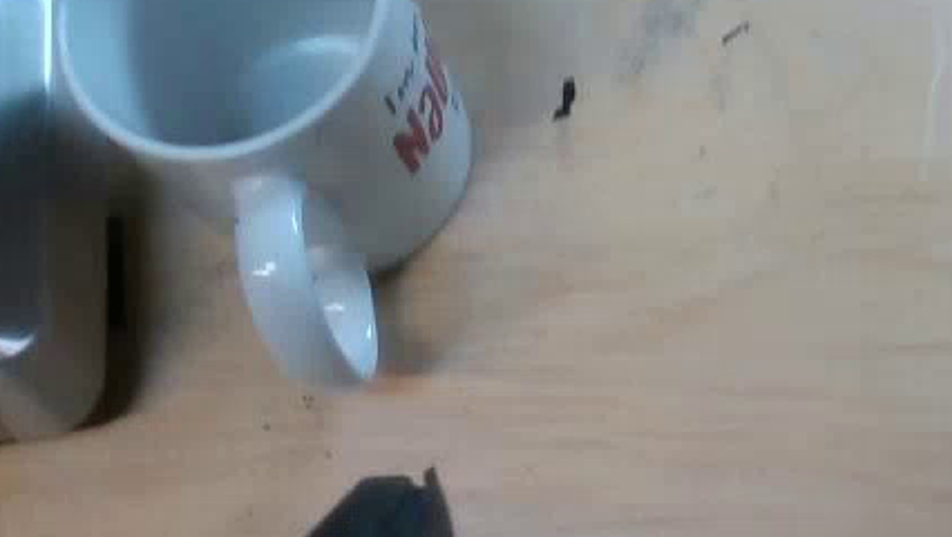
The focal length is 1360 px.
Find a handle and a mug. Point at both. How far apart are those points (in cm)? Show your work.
Handle: at (300, 271), depth ≈ 31.7 cm
Mug: at (246, 43), depth ≈ 39.1 cm
Offset in the image plane ≈ 7.2 cm
Depth offset = 39.1 − 31.7 = 7.4 cm
Straight-line distance = √(offset in the image plane² + depth offset²) = √(7.2² + 7.4²) = 10.3 cm
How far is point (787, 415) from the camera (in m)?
0.381
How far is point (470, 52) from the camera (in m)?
0.422
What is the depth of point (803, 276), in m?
0.393
